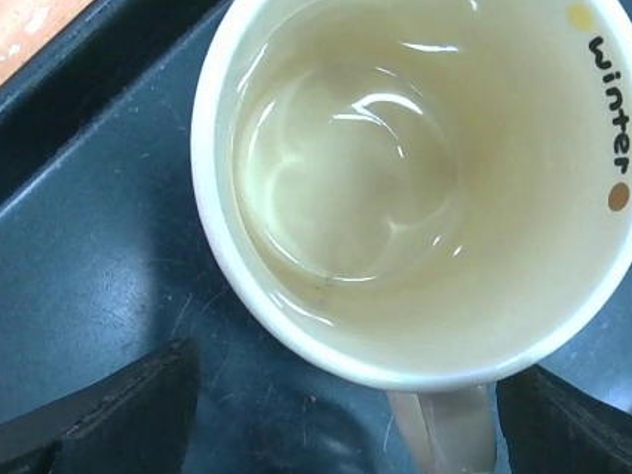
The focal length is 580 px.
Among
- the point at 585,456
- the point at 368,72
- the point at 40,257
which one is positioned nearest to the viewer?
the point at 585,456

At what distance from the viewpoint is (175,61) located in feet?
0.591

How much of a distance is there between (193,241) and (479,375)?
113 millimetres

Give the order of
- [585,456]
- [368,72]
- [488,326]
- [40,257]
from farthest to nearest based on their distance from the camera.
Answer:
[40,257] → [368,72] → [488,326] → [585,456]

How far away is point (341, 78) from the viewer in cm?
16.1

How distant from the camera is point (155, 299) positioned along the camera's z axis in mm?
185

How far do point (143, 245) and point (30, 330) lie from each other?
4.3 centimetres

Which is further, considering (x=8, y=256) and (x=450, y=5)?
(x=8, y=256)

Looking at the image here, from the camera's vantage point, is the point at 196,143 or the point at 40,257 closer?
the point at 196,143

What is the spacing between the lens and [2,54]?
6.95 inches

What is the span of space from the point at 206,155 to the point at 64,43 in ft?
0.289

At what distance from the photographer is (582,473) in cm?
8.7

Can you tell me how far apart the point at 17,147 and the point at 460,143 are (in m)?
0.122

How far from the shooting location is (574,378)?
0.202 meters

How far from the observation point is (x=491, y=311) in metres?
0.114

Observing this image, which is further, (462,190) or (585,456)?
(462,190)

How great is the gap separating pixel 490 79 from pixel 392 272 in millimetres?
61

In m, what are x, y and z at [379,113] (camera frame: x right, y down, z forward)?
(0.018, -0.034, 0.166)

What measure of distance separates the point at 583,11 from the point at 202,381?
148 millimetres

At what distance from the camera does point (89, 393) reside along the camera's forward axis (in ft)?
0.343

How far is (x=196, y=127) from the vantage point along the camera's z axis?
90mm

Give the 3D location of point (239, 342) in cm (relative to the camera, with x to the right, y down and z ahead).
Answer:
(-2.5, 3.4, 18.8)

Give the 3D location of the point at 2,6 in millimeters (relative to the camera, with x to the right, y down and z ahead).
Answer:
(-90, -65, 176)
